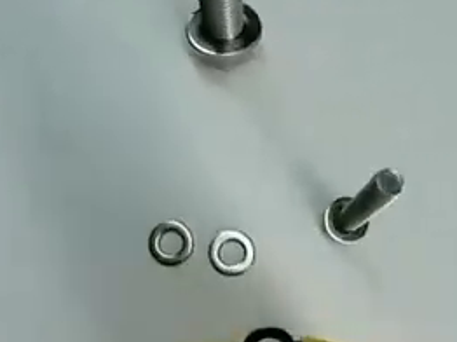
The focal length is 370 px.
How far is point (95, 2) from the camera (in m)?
0.198
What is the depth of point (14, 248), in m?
0.154
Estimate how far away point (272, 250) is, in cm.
15.5
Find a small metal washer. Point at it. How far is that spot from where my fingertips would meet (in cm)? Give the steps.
Where the fingertips would meet: pixel (285, 333), depth: about 12.8 cm
Small metal washer: pixel (227, 238), depth: about 15.6 cm
Forward = object depth - fingertip depth = 15.6 - 12.8 = 2.8 cm
Right of the fingertips: about -2.3 cm
Down from the fingertips: about -3.2 cm
Total distance = sqrt(forward^2 + right^2 + down^2) = sqrt(2.8^2 + (-2.3)^2 + (-3.2)^2) = 4.8 cm
